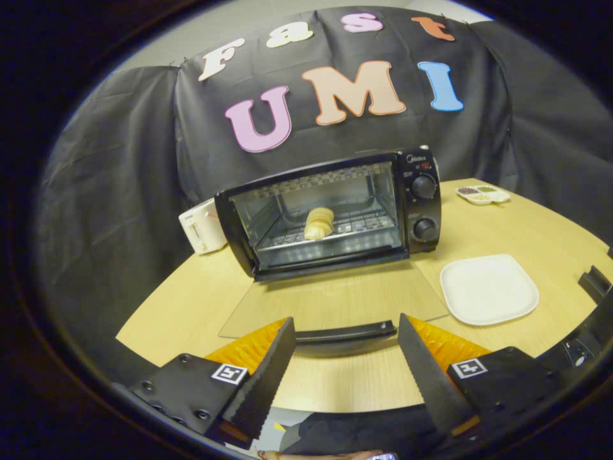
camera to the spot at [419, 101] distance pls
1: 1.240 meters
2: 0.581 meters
2

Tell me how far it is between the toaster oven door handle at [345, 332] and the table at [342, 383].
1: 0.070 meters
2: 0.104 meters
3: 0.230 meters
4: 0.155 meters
1

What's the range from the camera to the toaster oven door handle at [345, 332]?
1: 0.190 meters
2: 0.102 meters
1

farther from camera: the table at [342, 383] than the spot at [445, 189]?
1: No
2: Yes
1

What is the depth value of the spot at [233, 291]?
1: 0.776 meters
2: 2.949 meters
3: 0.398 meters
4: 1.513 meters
3

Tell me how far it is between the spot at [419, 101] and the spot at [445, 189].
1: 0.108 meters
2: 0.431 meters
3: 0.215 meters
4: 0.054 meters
2

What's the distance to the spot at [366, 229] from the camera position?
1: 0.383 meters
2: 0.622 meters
1

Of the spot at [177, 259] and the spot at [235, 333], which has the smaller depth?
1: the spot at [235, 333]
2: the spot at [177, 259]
1

